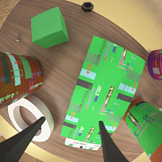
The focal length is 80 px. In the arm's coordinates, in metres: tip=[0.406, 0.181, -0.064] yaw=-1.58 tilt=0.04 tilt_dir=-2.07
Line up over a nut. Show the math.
Nut: at (88, 5)
Where the gripper would land: (73, 109)
Gap right in the picture ≈ 0.021 m
Gap up in the picture ≈ 0.181 m
Picture right, in the arm's axes = (cos(yaw), sin(yaw)) = (cos(-1.58), sin(-1.58)) = (-0.009, -1.000)
Picture up, in the arm's axes = (-sin(yaw), cos(yaw)) = (1.000, -0.009)
Move = gap right · picture right + gap up · picture up = 0.021 · (-0.009, -1.000) + 0.181 · (1.000, -0.009) = (0.181, -0.023) m
Goal = tip + move = (0.406, 0.181) + (0.181, -0.023) = (0.587, 0.158) m
Distance to move = √(0.181² + (-0.023)²) = 0.182 m
Lined up before moving (within 0.02 m)? 0.182 ≥ 0.02, so no
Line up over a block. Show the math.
Block: at (49, 28)
Where the gripper would land: (73, 109)
Gap right in the picture ≈ -0.028 m
Gap up in the picture ≈ 0.109 m
Picture right, in the arm's axes = (cos(yaw), sin(yaw)) = (cos(-1.58), sin(-1.58)) = (-0.009, -1.000)
Picture up, in the arm's axes = (-sin(yaw), cos(yaw)) = (1.000, -0.009)
Move = gap right · picture right + gap up · picture up = -0.028 · (-0.009, -1.000) + 0.109 · (1.000, -0.009) = (0.109, 0.027) m
Goal = tip + move = (0.406, 0.181) + (0.109, 0.027) = (0.515, 0.208) m
Distance to move = √(0.109² + 0.027²) = 0.112 m
Lined up before moving (within 0.02 m)? 0.112 ≥ 0.02, so no
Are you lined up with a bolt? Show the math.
Bolt: at (18, 40)
Where the gripper would land: (73, 109)
Gap right in the picture ≈ -0.120 m
Gap up in the picture ≈ 0.121 m
Picture right, in the arm's axes = (cos(yaw), sin(yaw)) = (cos(-1.58), sin(-1.58)) = (-0.009, -1.000)
Picture up, in the arm's axes = (-sin(yaw), cos(yaw)) = (1.000, -0.009)
Move = gap right · picture right + gap up · picture up = -0.120 · (-0.009, -1.000) + 0.121 · (1.000, -0.009) = (0.122, 0.119) m
Goal = tip + move = (0.406, 0.181) + (0.122, 0.119) = (0.528, 0.300) m
Distance to move = √(0.122² + 0.119²) = 0.170 m
Lined up (within 0.02 m)? 0.170 ≥ 0.02, so no
